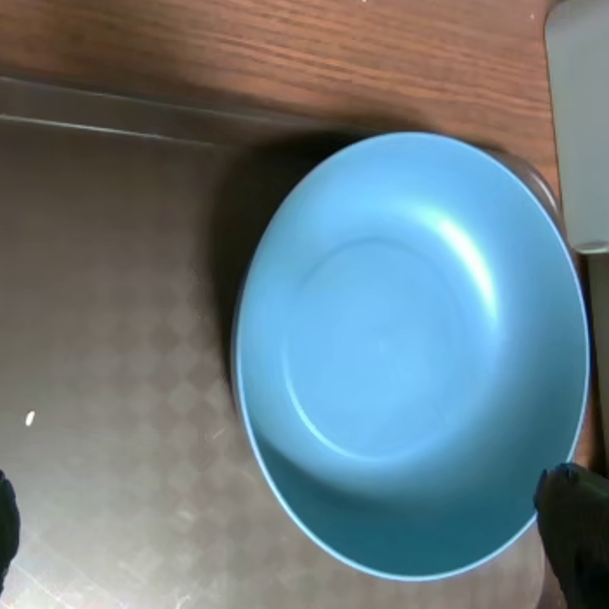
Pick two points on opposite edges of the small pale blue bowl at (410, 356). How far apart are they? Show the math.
Real size: about 19.7 cm
Edge pixels: (352, 145), (472, 566)
Size in the image = sqrt((472 - 352)^2 + (566 - 145)^2) = 438 px
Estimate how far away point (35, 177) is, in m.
0.237
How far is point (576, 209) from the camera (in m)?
0.364
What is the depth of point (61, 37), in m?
0.246
